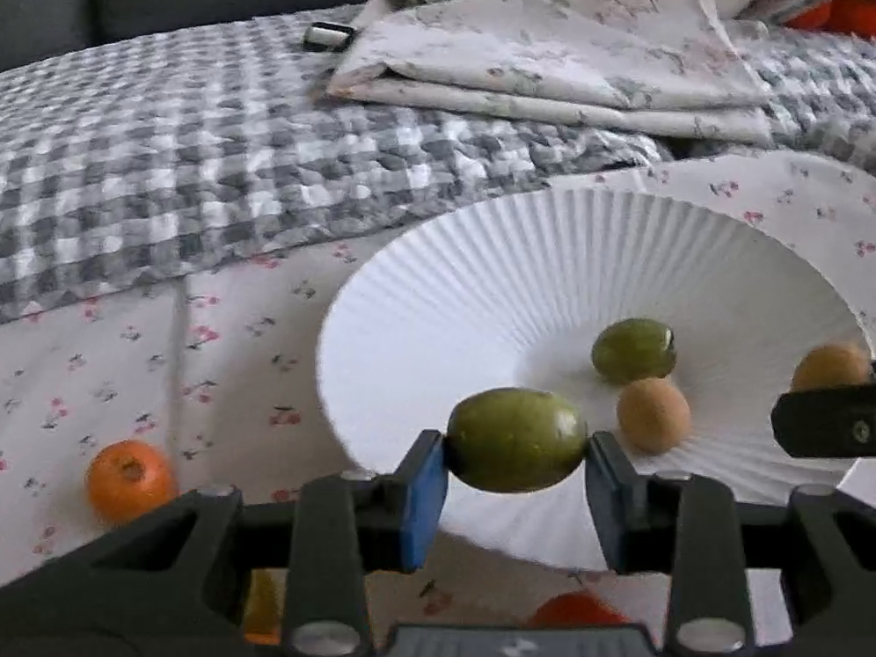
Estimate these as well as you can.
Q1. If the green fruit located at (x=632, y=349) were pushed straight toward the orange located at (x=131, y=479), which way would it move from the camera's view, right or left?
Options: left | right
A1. left

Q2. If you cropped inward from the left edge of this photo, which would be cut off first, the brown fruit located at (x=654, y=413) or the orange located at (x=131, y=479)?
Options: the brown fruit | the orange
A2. the orange

